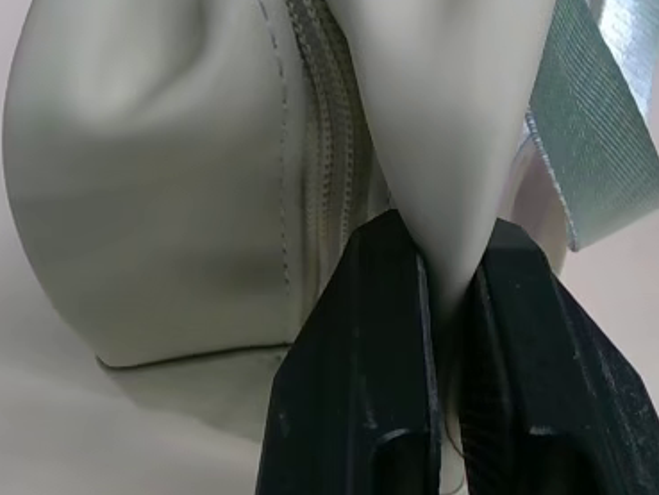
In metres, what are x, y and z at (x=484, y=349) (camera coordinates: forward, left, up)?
(0.067, -0.015, -0.010)

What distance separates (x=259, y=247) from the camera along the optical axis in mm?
107

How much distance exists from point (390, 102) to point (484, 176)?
1.3 centimetres

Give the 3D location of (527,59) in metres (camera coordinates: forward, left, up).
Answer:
(0.076, -0.022, 0.021)

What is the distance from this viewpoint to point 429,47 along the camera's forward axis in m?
0.074

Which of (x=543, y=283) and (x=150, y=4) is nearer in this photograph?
(x=543, y=283)

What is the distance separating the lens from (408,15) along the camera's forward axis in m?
0.075

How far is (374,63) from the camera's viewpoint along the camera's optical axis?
2.95 inches

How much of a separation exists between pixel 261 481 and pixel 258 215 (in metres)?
0.047

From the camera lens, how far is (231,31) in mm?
87

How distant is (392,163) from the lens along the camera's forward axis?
0.075 meters

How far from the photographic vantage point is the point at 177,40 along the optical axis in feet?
0.310

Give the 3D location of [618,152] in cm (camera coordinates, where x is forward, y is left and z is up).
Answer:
(11.0, -4.6, 1.5)

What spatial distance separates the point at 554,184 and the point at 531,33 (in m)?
0.035

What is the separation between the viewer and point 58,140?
3.79 inches

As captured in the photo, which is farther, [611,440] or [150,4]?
[150,4]

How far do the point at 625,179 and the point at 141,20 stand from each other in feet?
0.261

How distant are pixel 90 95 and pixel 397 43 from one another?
4.4 cm

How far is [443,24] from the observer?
0.075 metres
